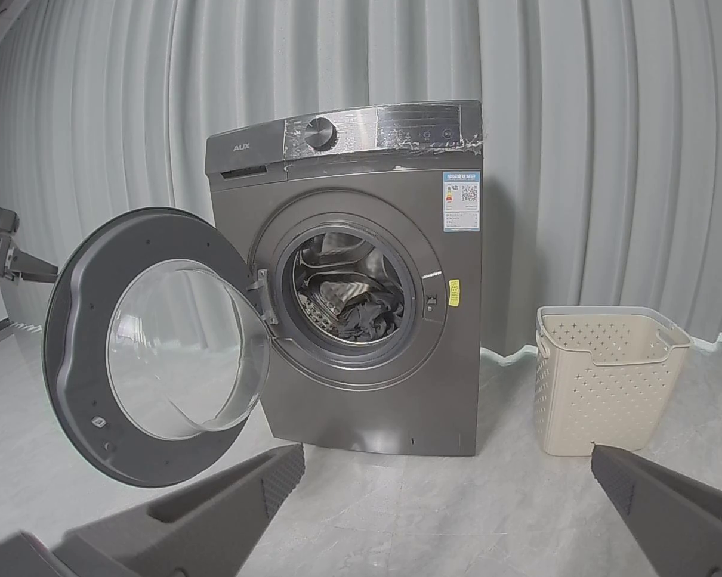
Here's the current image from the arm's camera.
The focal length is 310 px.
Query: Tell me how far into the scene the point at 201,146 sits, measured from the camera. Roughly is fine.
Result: I'd estimate 1237 mm.
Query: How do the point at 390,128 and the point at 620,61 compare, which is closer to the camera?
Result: That would be the point at 390,128.
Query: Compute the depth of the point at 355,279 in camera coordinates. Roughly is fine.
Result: It's roughly 975 mm from the lens.
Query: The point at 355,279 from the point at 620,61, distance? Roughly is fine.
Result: The distance is about 1217 mm.
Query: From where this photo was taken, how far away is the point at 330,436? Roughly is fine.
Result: About 819 mm from the camera.
